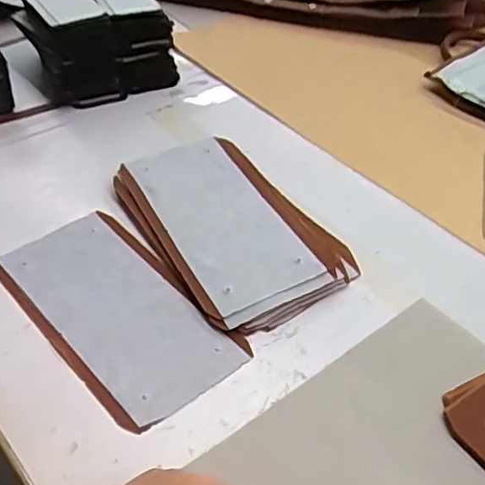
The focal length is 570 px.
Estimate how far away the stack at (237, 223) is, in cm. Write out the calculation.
Edges: (169, 149), (296, 315)
Actual size ≈ 21.3 cm
Size in the image = sqrt((296 - 169)^2 + (315 - 149)^2) = 209 px
Distance = focal length * actual size / size in the image = 570 * 21.3 / 209 = 58.1 cm
